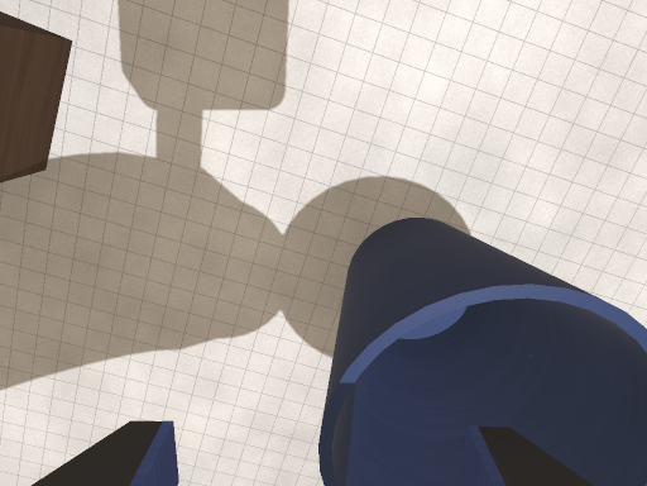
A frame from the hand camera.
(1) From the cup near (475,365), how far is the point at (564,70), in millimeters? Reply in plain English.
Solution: Going straight from the cup near (475,365) to the point at (564,70) covers 112 millimetres.
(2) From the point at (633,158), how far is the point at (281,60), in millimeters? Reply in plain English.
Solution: Going straight from the point at (633,158) to the point at (281,60) covers 139 millimetres.
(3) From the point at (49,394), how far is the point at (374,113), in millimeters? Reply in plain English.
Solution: Going straight from the point at (49,394) to the point at (374,113) covers 188 millimetres.
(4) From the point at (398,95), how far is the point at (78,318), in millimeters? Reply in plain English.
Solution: Going straight from the point at (398,95) to the point at (78,318) covers 160 millimetres.
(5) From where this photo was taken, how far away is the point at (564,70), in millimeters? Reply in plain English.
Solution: The point at (564,70) appears at a camera distance of 162 millimetres.
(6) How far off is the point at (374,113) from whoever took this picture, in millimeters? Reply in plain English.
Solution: The z-distance from the camera to the point at (374,113) is 166 millimetres.
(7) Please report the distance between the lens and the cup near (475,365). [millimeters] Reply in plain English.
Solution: The cup near (475,365) sits 167 millimetres from the camera.
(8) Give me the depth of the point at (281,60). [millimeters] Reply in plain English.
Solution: The point at (281,60) is at a depth of 160 millimetres.
